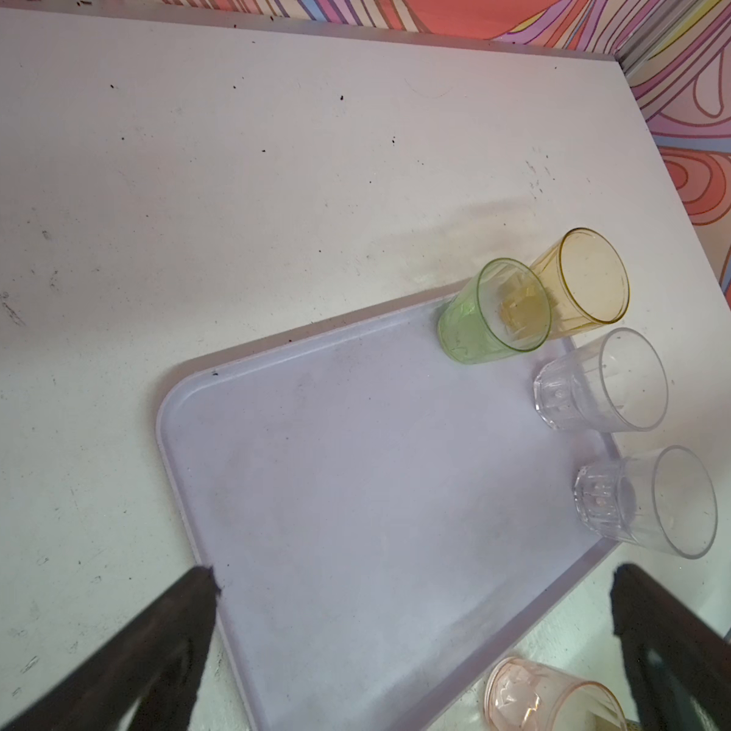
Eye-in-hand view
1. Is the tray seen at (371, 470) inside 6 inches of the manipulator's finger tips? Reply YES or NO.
NO
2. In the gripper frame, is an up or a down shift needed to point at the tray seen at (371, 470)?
down
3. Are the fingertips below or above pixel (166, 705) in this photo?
above
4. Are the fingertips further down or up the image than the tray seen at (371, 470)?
down
